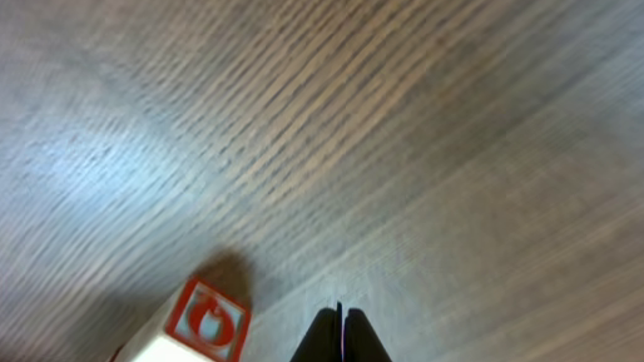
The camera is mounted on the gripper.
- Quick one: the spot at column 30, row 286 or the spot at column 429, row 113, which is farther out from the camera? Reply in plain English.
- Given the spot at column 429, row 113 and the spot at column 30, row 286, the farther one from the lens is the spot at column 30, row 286.
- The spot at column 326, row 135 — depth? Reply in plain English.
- The spot at column 326, row 135 sits 127 millimetres from the camera.
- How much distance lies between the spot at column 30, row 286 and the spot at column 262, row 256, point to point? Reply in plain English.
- The distance separating the spot at column 30, row 286 and the spot at column 262, row 256 is roughly 97 millimetres.
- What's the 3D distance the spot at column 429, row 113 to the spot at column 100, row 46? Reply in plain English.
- In the real scene, the spot at column 429, row 113 and the spot at column 100, row 46 are separated by 98 millimetres, point to point.
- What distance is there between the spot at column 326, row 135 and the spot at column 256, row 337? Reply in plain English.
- The 3D distance between the spot at column 326, row 135 and the spot at column 256, row 337 comes to 96 millimetres.
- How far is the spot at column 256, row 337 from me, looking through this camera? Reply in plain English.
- Seen from the camera, the spot at column 256, row 337 lies at a depth of 172 millimetres.
